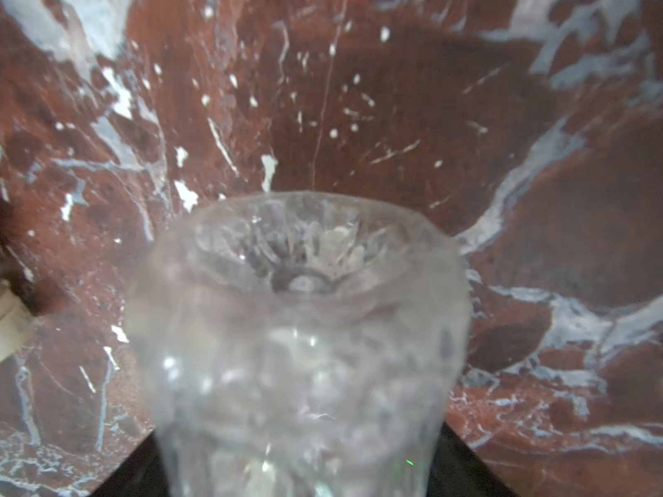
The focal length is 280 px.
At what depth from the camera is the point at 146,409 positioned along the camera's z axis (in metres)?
0.122

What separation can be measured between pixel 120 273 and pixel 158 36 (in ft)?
0.246

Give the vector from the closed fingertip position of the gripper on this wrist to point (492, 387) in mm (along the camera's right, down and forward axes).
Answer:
(71, -3, 18)

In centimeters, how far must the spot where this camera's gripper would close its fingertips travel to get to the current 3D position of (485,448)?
8.5

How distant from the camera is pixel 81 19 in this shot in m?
0.068

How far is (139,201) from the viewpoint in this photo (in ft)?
0.283

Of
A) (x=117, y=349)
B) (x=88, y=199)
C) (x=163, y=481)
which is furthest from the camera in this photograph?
(x=117, y=349)

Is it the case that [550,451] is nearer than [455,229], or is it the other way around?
[455,229]

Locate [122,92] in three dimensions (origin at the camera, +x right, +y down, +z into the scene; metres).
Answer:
(-0.061, -0.043, 0.075)

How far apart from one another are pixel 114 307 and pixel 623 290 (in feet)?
0.570

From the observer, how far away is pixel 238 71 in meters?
0.074

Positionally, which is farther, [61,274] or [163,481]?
[61,274]

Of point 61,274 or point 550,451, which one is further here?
point 550,451

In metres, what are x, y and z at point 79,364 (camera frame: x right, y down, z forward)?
(-0.115, 0.049, 0.114)

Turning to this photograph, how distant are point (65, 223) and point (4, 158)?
0.026 meters

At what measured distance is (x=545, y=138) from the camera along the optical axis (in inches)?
3.15

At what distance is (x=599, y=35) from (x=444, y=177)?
4.1cm

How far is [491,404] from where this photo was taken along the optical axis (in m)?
0.114

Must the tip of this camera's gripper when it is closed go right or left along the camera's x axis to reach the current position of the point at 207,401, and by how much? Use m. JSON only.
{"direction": "left", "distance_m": 0.026}

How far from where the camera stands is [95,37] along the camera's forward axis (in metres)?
0.070

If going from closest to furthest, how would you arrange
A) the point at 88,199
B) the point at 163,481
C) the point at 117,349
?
the point at 163,481
the point at 88,199
the point at 117,349

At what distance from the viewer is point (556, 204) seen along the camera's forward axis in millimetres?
86

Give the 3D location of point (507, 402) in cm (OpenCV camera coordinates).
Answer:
(6.5, 5.4, 11.3)

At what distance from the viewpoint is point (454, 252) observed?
0.091m

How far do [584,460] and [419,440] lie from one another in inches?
3.44

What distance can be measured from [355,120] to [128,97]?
0.066 m

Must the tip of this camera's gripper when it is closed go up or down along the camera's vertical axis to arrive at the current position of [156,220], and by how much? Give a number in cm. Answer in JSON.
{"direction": "up", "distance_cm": 6.0}
